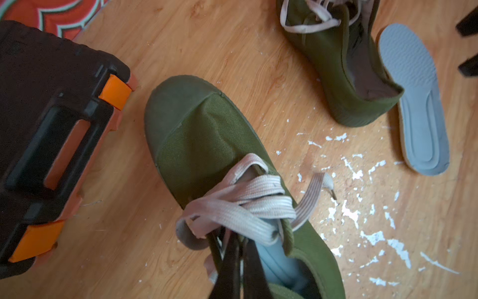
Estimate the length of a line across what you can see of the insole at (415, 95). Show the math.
Physical size ≈ 24.7 cm
Endpoints: (399, 24), (434, 175)
Apparent size = √((434 - 399)² + (175 - 24)²) = 155 px
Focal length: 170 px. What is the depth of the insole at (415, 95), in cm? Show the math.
Distance = focal length · physical size / apparent size = 170 · 24.7 / 155 = 27.1 cm
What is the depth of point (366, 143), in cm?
25.5
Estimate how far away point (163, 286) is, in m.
0.215
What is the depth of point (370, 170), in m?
0.246
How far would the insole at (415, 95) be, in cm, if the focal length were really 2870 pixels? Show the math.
Distance = focal length · physical size / apparent size = 2870 · 24.7 / 155 = 457.3 cm
